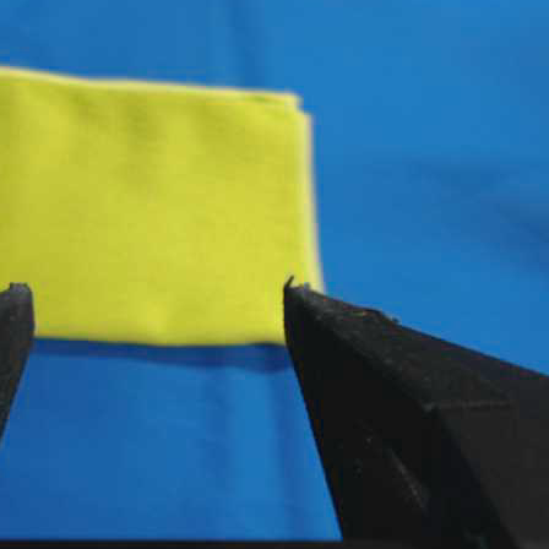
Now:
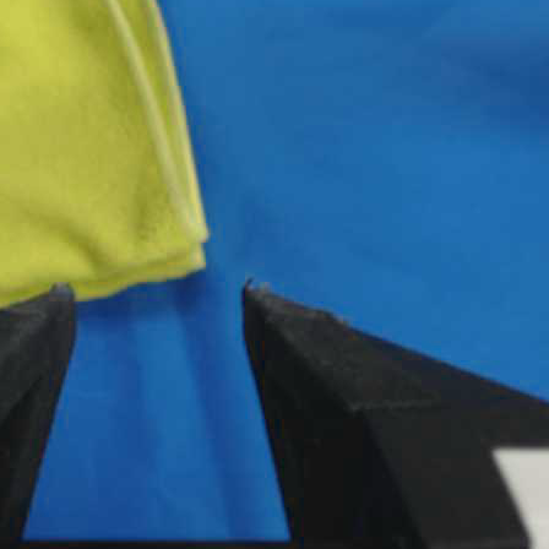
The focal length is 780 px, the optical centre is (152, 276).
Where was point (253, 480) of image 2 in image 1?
[309, 511]
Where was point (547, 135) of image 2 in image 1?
out of view
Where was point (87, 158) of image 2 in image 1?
[215, 232]
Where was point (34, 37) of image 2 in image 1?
[189, 138]
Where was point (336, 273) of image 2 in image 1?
hidden
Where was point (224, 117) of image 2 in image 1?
[321, 222]
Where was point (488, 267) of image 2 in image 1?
hidden
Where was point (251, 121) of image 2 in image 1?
[342, 229]
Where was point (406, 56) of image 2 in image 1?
[465, 202]
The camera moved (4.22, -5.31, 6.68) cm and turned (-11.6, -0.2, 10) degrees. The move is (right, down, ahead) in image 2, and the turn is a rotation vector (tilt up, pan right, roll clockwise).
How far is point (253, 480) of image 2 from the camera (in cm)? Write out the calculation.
In image 1: (309, 511)
Lens distortion: small
Without the rotation = (309, 511) rotated by (11.6, 0.2, -10) degrees = (330, 318)
Shift in y = 318 - 480 = -162 px
Pixels from centre = 318 - 276 = 42 px
Depth = (focal length * move down - pixels from centre * move ahead) / shift = (780 * (-5.31) - 42 * 6.68) / (-162) = (-4141.8 - 280.56) / (-162) = -4422.36 / (-162) = 27.3 cm
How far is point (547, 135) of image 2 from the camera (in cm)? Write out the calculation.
In image 1: out of view, so can't triangulate
Depth ≈ 27.8 cm
